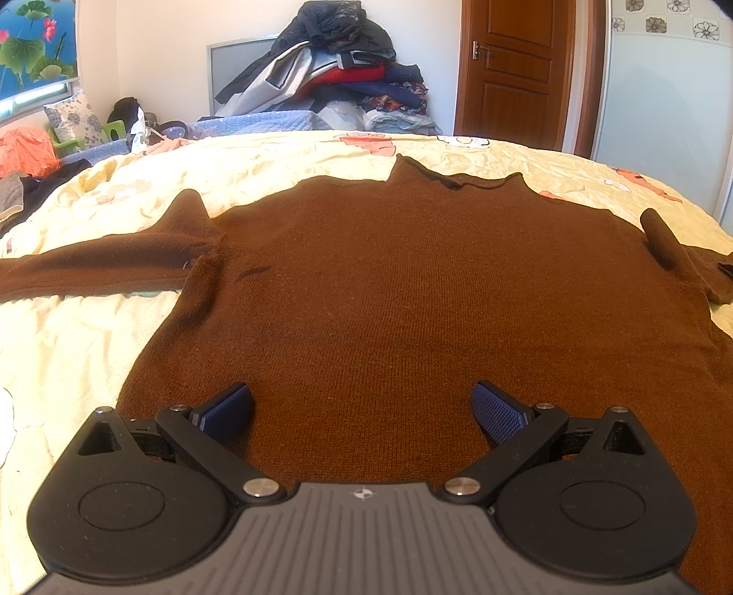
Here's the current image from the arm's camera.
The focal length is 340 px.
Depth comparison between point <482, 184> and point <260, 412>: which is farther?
Point <482, 184> is farther.
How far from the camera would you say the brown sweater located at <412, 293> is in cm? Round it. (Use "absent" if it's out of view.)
I'd estimate 20 cm.
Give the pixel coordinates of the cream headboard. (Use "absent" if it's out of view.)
absent
